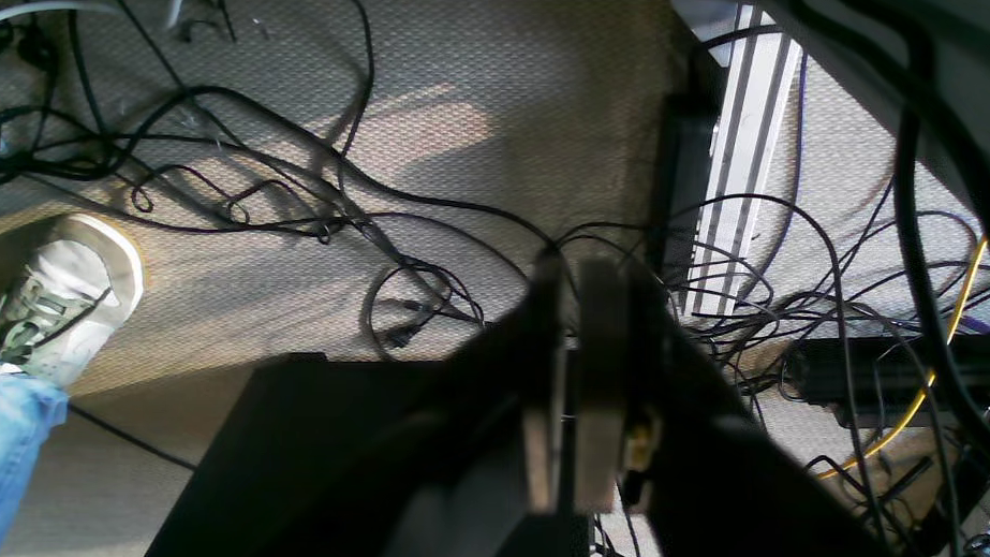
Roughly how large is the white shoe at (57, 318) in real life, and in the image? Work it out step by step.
Real span ≈ 18.9 cm
Edge pixels: (22, 371), (117, 231)
Span in pixels = √((117 − 22)² + (371 − 231)²) = 169 px
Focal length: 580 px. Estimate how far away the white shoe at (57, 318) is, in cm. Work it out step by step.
Depth = focal length × real span / span in pixels = 580 × 18.9 / 169 = 64.9 cm
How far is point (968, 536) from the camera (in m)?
1.037
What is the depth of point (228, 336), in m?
0.778
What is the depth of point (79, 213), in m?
0.659
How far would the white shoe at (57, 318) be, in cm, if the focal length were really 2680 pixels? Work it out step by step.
Depth = focal length × real span / span in pixels = 2680 × 18.9 / 169 = 299.7 cm
